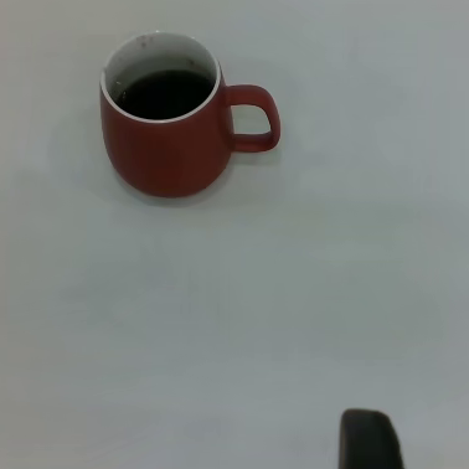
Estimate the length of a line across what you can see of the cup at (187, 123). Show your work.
Real span ≈ 11.1 cm
Endpoints: (136, 36), (218, 175)
Apparent span = √((218 − 136)² + (175 − 36)²) = 161 px
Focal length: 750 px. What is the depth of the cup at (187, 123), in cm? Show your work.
Distance from the camera = focal length × real span ÷ apparent span = 750 × 11.1 ÷ 161 = 51.7 cm
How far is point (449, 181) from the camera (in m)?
0.574
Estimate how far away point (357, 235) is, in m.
0.548
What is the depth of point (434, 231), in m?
0.552
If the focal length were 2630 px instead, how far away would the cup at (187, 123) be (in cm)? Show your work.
Distance from the camera = focal length × real span ÷ apparent span = 2630 × 11.1 ÷ 161 = 181.3 cm
